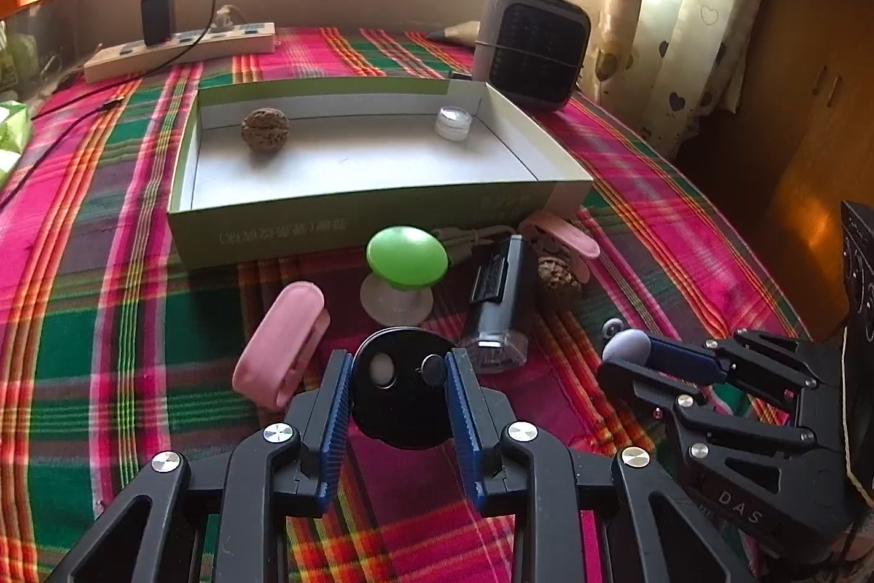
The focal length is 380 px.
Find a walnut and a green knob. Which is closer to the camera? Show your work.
Walnut: pixel (266, 127), depth ≈ 21.9 cm
Green knob: pixel (405, 257), depth ≈ 15.1 cm
Comparison: 15.1 < 21.9
Closer: green knob
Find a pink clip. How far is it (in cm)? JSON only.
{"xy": [273, 362], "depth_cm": 12.0}
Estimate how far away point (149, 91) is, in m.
0.296
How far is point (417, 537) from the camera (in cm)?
10.5
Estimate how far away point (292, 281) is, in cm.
17.2
